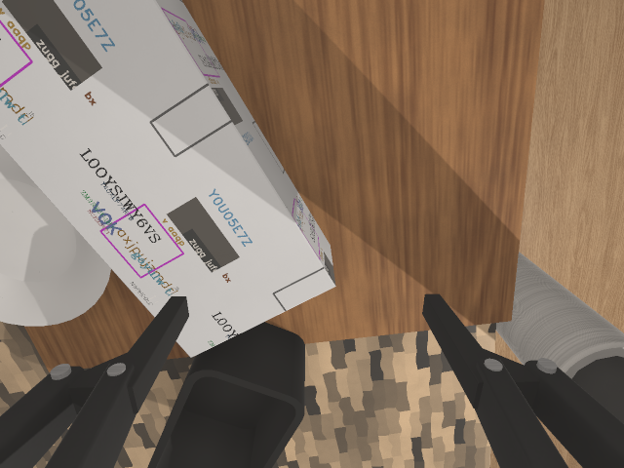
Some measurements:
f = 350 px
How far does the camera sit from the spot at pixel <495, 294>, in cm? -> Roughly 30.1cm from the viewpoint.
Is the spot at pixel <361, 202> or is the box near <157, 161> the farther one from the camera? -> The spot at pixel <361, 202> is farther.
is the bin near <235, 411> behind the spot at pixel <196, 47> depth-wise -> yes
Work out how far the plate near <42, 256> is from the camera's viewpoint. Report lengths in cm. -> The camera is 27.9cm from the plate near <42, 256>.
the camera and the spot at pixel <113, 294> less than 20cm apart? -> no
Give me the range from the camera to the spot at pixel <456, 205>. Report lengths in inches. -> Around 10.6in.
